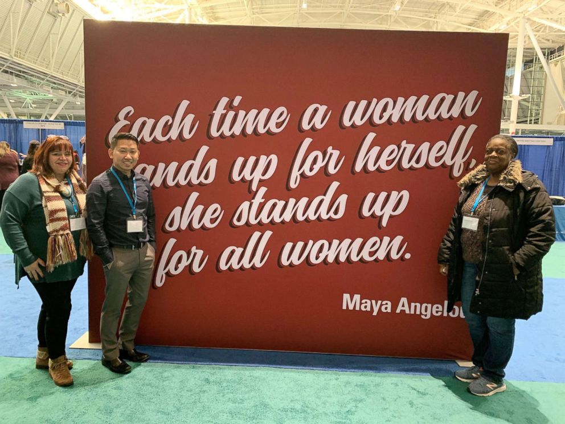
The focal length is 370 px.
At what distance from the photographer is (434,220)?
9.69 feet

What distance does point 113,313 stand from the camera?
270 centimetres

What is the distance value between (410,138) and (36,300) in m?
4.19

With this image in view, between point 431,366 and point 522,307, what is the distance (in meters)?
0.94

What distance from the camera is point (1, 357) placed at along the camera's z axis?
286 centimetres

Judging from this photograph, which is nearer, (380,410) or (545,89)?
(380,410)

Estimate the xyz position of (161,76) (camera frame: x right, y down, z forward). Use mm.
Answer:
(-966, -1084, 2943)

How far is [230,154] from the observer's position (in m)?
2.99

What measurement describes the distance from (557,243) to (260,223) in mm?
8026

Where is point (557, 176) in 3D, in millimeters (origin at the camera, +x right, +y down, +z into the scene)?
(8204, -1044, 10984)

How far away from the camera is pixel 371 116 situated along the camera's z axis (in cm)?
292

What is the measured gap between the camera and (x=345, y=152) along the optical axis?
295cm

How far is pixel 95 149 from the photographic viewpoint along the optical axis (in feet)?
9.89

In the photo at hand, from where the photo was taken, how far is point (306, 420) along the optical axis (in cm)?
223

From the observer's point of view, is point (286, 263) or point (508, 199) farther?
point (286, 263)

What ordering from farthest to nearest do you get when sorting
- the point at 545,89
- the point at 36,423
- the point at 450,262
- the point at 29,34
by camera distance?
the point at 545,89
the point at 29,34
the point at 450,262
the point at 36,423

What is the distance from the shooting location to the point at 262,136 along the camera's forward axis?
117 inches

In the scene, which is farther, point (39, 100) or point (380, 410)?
point (39, 100)

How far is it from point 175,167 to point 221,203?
48 centimetres

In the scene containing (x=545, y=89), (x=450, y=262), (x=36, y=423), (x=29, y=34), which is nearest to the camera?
(x=36, y=423)

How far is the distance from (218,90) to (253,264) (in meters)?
1.43

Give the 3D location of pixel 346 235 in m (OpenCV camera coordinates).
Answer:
(0.52, 0.19, 3.00)

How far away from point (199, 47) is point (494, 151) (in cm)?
228
